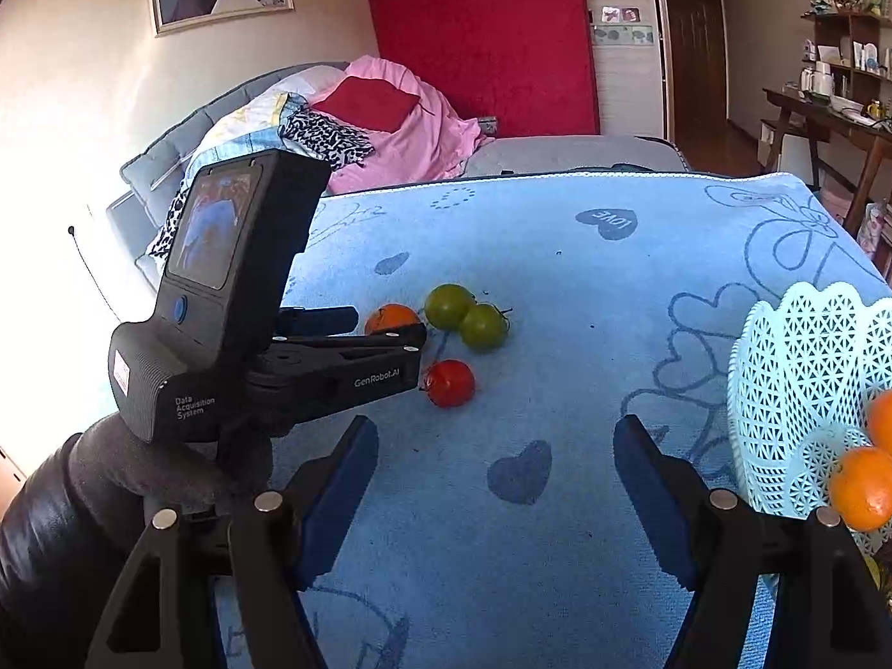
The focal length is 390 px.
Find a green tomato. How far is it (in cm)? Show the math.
Location: (449, 306)
Edges: (433, 326), (460, 286)
Apparent size = sqrt((460 - 433)^2 + (326 - 286)^2) = 48 px
Physical size: about 3.3 cm
Depth = focal length * physical size / apparent size = 390 * 3.3 / 48 = 26.8 cm
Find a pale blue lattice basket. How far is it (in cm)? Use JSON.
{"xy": [816, 350], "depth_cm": 16.3}
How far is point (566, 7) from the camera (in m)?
2.183
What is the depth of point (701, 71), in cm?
387.2
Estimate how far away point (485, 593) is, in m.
0.139
